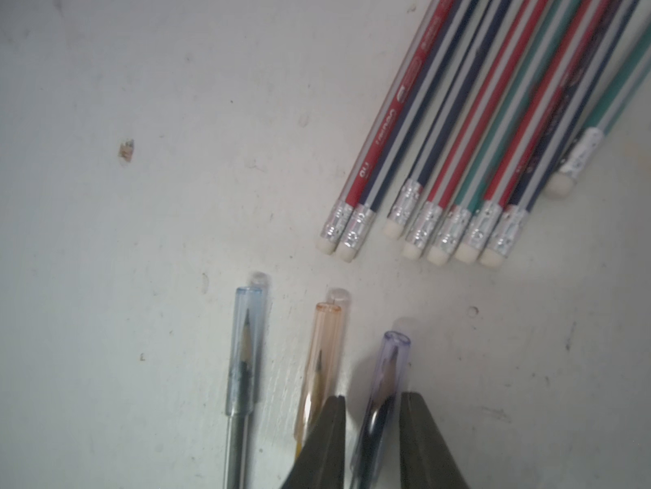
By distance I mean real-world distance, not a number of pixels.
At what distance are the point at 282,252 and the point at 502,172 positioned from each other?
86 millimetres

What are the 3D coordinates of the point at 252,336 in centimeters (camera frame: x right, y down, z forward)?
(-3.0, 3.7, 11.8)

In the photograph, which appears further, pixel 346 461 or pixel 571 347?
pixel 346 461

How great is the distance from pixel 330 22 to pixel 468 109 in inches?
2.64

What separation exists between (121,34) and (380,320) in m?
0.191

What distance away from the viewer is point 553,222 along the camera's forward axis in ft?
0.263

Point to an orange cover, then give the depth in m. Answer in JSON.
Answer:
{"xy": [326, 338], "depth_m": 0.105}

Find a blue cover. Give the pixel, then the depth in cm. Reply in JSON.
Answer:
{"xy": [247, 330], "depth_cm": 11.9}

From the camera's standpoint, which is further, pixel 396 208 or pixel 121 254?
pixel 121 254

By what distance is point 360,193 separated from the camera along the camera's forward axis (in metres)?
0.104

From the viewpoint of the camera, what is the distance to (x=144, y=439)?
138 mm

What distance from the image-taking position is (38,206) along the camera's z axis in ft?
0.585

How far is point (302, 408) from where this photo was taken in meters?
0.107

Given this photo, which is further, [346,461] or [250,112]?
[250,112]

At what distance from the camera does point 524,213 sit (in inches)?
3.24

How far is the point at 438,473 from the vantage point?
52 millimetres

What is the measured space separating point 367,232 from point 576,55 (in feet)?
0.282

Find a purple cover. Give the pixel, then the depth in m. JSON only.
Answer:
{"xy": [391, 364], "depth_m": 0.093}

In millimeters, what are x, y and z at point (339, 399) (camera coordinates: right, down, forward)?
(5, 48, 89)

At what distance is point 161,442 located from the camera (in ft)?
0.437
